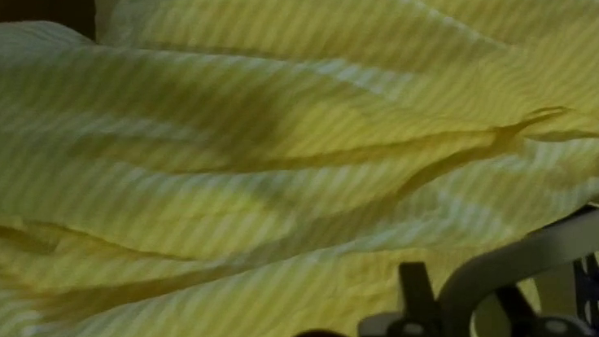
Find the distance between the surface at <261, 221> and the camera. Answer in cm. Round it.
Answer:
~28 cm.
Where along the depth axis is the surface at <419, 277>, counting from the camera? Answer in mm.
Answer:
~152 mm.
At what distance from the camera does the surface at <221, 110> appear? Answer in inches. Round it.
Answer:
~11 in.
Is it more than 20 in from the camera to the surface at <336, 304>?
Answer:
No.
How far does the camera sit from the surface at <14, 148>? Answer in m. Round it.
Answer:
~0.28 m.
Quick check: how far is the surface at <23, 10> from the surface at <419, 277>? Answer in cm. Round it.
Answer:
~102 cm.
